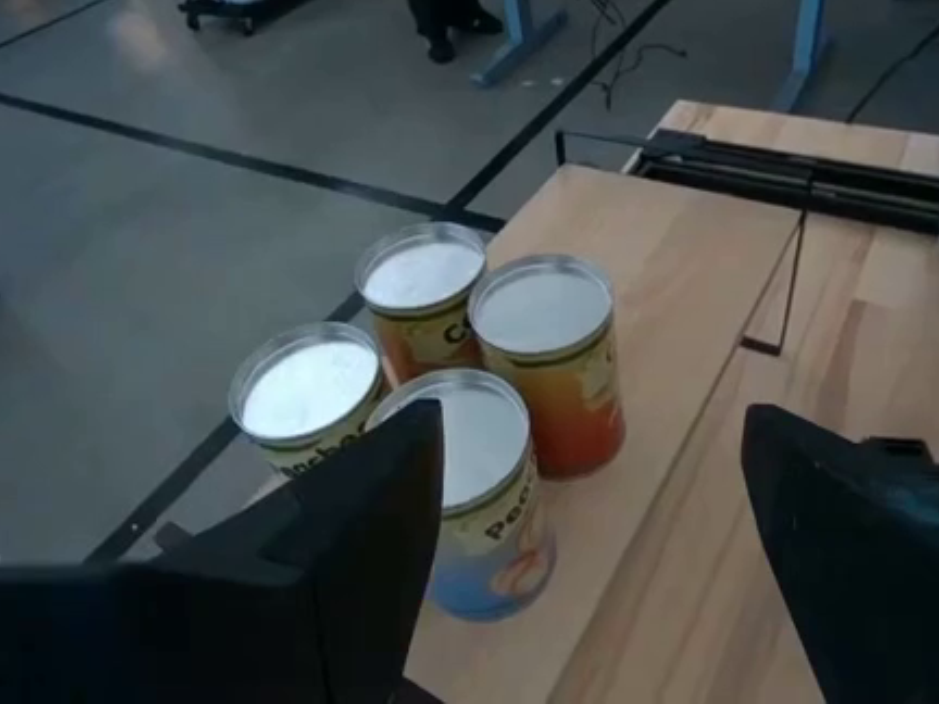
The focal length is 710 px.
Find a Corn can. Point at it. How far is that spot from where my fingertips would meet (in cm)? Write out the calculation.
Where the fingertips would meet: pixel (608, 442), depth ≈ 11.0 cm
Corn can: pixel (309, 379), depth ≈ 31.3 cm
Ahead = object depth - fingertip depth = 31.3 - 11.0 = 20.3 cm
Right of the fingertips ≈ -11.4 cm
Down from the fingertips ≈ 0.8 cm
Total distance = √(ahead² + right² + down²) = √(20.3² + (-11.4)² + 0.8²) = 23.3 cm
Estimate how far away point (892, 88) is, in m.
2.517
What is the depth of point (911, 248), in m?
0.682
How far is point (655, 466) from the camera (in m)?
0.369
